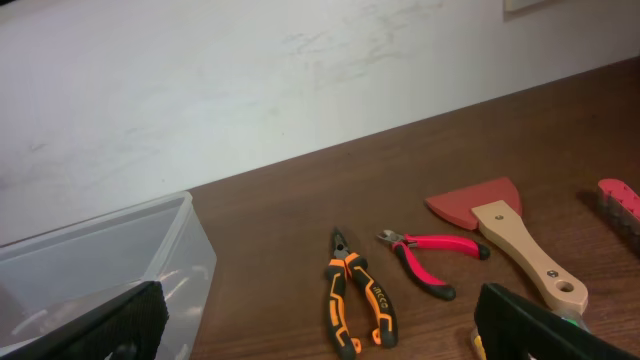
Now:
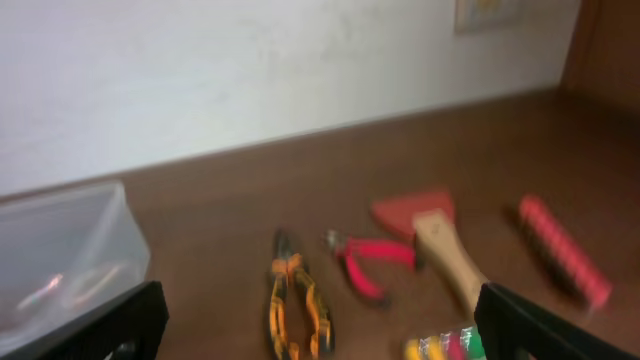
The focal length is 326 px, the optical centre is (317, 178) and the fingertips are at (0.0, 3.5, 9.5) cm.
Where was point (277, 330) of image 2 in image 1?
[339, 324]
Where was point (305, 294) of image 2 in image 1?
[364, 288]
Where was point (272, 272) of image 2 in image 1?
[330, 269]
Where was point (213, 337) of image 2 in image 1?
[277, 332]
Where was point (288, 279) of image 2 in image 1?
[346, 276]
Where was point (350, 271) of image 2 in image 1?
[410, 265]
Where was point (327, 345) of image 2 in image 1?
[390, 336]
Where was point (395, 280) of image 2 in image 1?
[461, 271]
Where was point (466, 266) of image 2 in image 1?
[537, 254]
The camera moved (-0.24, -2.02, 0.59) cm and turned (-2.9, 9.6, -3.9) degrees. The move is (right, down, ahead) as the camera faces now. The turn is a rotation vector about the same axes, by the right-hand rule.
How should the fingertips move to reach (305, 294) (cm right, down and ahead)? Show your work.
In image 1: (364, 288)
Lens distortion: small
With the camera's turn undone = (364, 288) rotated by (2.9, -9.6, 3.9) degrees = (302, 270)
Parallax in y = 270 − 294 = -24 px
Pixels from centre = 270 − 178 = 92 px
Depth = (focal length × move down − pixels from centre × move ahead) ÷ parallax = (326 × (-2.02) − 92 × 0.59) ÷ (-24) = (-658.52 − 54.28) ÷ (-24) = -712.8 ÷ (-24) = 29.7 cm
Right of the camera = (x − centre x) × depth ÷ focal length = (305 − 317) × 29.7 ÷ 326 = -1.1 cm
Down from the camera = (y − centre y) × depth ÷ focal length = (294 − 178) × 29.7 ÷ 326 = 10.6 cm
Offset = (right, down, depth) − fingertips = (-1.1, 10.6, 29.7) − (0.0, 3.5, 9.5) = (-1.1, 7.1, 20.2) cm
Between the fingers? no
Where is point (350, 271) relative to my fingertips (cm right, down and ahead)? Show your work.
In image 1: (410, 265)
Lens distortion: small
With the camera's turn undone = (410, 265) rotated by (2.9, -9.6, 3.9) degrees = (347, 249)
Parallax in y = 249 − 271 = -22 px
Pixels from centre = 249 − 178 = 71 px
Depth = (focal length × move down − pixels from centre × move ahead) ÷ parallax = (326 × (-2.02) − 71 × 0.59) ÷ (-22) = (-658.52 − 41.89) ÷ (-22) = -700.41 ÷ (-22) = 31.8 cm
Right of the camera = (x − centre x) × depth ÷ focal length = (350 − 317) × 31.8 ÷ 326 = 3.2 cm
Down from the camera = (y − centre y) × depth ÷ focal length = (271 − 178) × 31.8 ÷ 326 = 9.1 cm
Offset = (right, down, depth) − fingertips = (3.2, 9.1, 31.8) − (0.0, 3.5, 9.5) = (3.2, 5.6, 22.3) cm
Between the fingers? no
